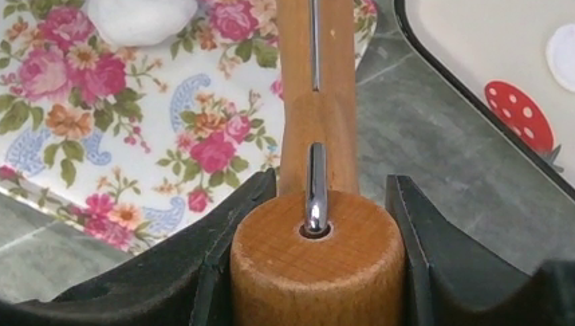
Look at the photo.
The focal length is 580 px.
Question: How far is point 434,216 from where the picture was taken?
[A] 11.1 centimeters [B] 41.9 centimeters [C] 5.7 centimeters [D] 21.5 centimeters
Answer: [A]

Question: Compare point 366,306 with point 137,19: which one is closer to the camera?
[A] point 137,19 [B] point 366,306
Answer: [B]

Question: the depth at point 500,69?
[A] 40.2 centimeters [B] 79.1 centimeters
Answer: [A]

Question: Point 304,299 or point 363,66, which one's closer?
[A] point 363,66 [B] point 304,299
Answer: [B]

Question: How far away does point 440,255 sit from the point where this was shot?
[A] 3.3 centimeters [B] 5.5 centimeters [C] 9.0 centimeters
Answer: [C]

